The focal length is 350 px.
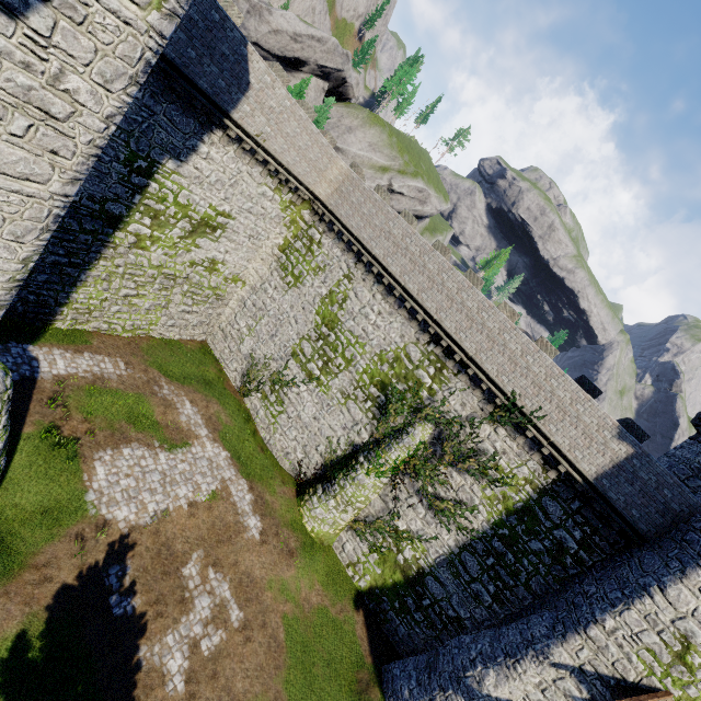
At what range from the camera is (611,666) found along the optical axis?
13000 millimetres

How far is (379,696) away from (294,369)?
17.1 metres

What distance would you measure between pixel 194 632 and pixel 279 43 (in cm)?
6343

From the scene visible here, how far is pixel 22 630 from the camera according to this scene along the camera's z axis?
1002 cm

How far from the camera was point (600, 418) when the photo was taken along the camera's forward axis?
15.7m

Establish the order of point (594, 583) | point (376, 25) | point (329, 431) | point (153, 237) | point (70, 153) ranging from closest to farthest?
point (70, 153) < point (594, 583) < point (153, 237) < point (329, 431) < point (376, 25)

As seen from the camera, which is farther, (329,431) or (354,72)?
(354,72)

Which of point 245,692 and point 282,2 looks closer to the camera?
point 245,692

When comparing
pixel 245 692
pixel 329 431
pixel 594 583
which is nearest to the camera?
pixel 245 692

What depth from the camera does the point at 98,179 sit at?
1473 centimetres

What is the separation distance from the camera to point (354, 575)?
20500 millimetres

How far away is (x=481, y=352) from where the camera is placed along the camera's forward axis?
58.7 feet

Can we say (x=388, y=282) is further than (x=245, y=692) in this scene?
Yes

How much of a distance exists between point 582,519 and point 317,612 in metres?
13.7

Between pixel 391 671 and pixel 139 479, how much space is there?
1527cm

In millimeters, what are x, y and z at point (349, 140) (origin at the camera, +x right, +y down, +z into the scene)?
(-88, -33625, 56188)

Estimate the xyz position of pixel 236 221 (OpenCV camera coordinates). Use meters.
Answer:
(-6.80, -7.64, 20.81)

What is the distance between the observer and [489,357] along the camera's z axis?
17719 millimetres

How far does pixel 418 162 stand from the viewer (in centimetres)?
6322

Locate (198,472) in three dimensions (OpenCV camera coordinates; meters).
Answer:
(-7.68, 6.18, 17.73)

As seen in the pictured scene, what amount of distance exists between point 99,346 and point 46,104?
15.2 m

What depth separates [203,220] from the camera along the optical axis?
63.6 feet

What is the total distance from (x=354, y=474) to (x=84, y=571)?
12.1 meters
